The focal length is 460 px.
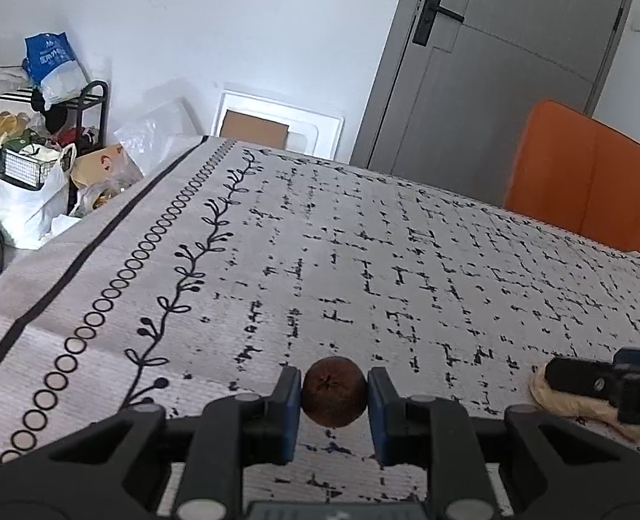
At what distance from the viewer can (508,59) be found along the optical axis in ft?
4.91

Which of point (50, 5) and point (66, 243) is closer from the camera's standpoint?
point (66, 243)

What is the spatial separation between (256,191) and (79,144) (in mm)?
1462

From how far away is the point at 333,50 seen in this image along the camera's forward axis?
1.53 m

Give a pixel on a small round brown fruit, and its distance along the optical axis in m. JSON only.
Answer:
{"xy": [332, 400], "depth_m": 0.129}

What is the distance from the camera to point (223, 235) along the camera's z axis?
308 mm

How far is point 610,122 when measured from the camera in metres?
1.44

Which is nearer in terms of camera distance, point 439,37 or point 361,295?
point 361,295

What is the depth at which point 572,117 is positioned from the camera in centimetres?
74.4

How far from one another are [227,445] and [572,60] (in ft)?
6.23

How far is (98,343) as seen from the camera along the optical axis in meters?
0.19

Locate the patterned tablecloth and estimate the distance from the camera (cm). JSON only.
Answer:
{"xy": [403, 264], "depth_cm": 33.1}

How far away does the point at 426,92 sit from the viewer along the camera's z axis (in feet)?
5.18

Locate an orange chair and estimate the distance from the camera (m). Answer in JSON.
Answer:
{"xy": [593, 178], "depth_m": 0.781}

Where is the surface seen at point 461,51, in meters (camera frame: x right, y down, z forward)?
(0.511, -0.766, 1.495)

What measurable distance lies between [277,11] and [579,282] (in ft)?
4.80

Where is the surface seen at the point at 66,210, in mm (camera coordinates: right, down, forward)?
(-900, -180, 1441)

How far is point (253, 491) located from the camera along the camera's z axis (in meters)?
0.15

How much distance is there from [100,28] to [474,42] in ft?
4.67

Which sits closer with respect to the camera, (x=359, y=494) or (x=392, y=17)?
(x=359, y=494)
